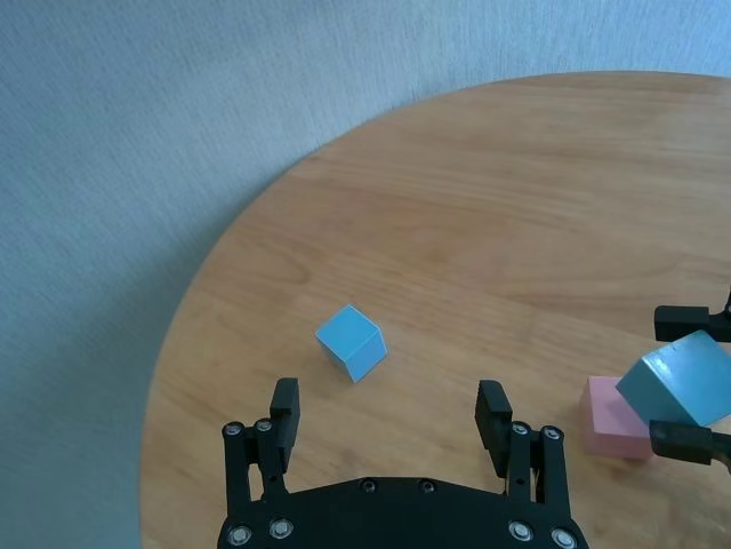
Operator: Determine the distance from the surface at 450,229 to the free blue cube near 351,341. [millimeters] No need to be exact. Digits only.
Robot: 139
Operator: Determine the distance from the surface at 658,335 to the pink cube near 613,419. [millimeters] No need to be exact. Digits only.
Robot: 50
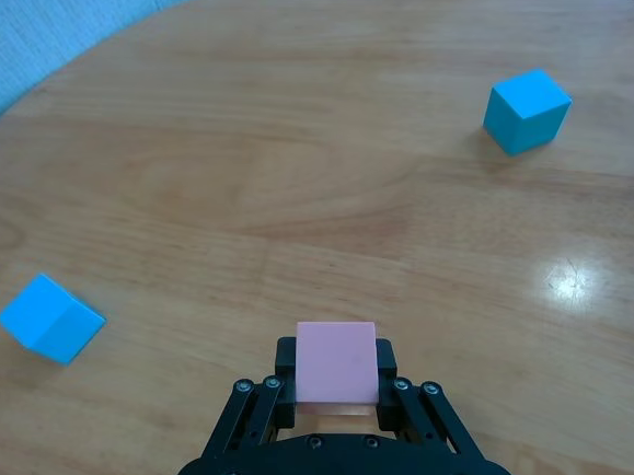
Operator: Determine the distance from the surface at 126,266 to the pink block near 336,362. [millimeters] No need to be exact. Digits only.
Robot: 160
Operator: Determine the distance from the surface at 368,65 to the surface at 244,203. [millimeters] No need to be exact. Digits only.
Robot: 144
